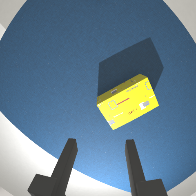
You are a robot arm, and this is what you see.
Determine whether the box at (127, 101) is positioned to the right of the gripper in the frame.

yes

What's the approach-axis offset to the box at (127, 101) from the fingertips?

roughly 25.2 centimetres

